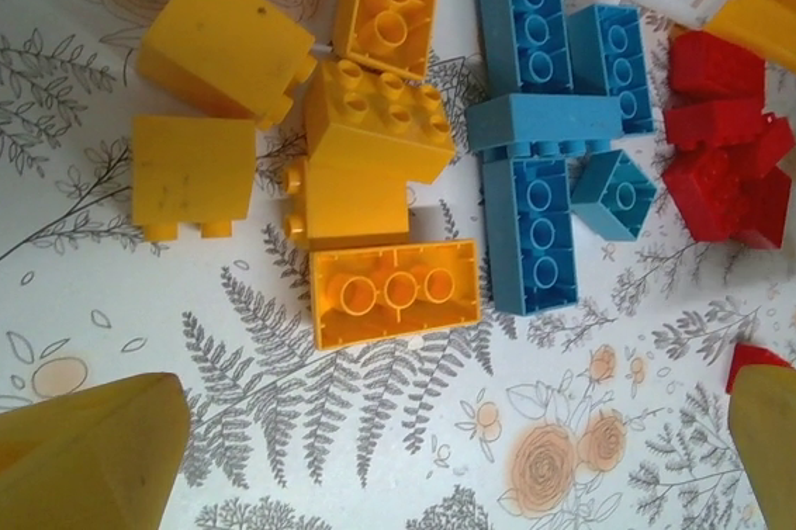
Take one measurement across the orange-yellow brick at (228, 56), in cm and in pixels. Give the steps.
Physical size ≈ 4.0 cm
Endpoints: (194, 105), (267, 1)
Size in the image = sqrt((267 - 194)^2 + (105 - 1)^2) = 127 px
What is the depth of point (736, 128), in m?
0.30
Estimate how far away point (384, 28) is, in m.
0.20
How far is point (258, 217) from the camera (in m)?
0.19
